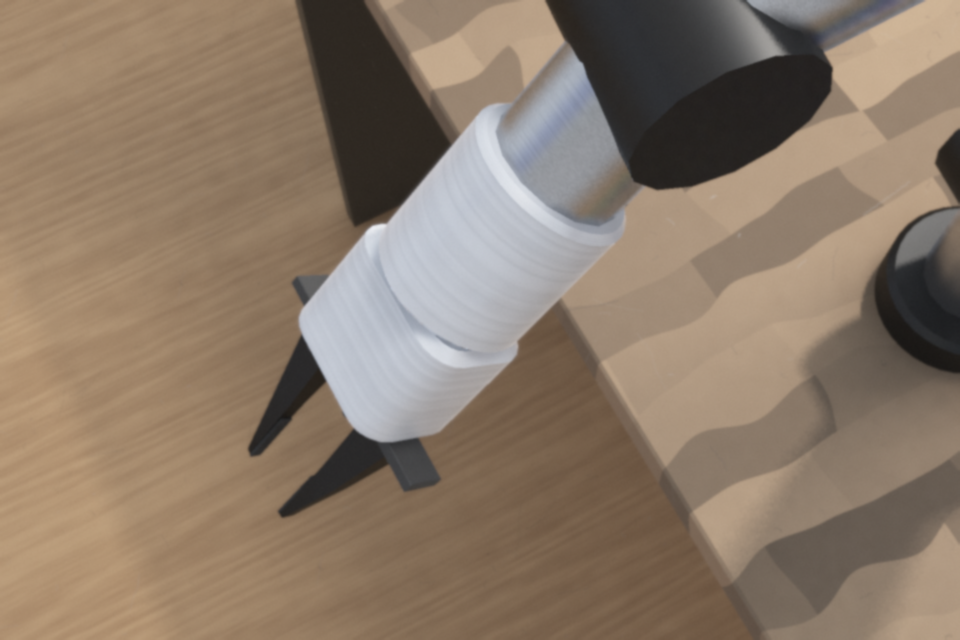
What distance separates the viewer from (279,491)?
1.364 m

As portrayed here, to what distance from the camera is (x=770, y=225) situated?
80.0 cm

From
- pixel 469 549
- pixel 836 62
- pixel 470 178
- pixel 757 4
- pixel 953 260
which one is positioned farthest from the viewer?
pixel 469 549

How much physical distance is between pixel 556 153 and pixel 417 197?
0.067 metres

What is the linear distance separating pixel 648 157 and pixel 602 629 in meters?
0.952

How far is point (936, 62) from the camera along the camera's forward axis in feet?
2.769

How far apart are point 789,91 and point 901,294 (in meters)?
0.356

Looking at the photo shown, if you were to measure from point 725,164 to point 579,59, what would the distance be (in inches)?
2.54

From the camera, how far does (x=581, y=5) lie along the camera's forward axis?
0.428 m

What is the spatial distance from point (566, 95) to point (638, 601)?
3.124 ft

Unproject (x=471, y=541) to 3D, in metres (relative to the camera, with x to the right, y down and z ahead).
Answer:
(-0.009, 0.230, 1.340)

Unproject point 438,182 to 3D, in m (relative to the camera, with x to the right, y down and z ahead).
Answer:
(-0.015, -0.051, 0.480)

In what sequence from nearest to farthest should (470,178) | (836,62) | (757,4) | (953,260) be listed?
1. (757,4)
2. (470,178)
3. (953,260)
4. (836,62)

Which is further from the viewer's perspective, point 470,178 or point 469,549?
point 469,549

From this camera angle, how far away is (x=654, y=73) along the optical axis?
40.6 cm

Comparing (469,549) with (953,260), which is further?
(469,549)

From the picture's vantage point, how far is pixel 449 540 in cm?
134.1

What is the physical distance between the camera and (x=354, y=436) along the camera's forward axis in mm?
556

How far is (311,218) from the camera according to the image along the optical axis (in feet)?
4.885

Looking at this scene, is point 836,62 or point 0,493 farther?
point 0,493

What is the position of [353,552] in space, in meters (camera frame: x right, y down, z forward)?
(-0.131, 0.241, 1.338)

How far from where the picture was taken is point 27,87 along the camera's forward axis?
156.5 cm

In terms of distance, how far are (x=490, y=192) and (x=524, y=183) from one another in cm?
1.3
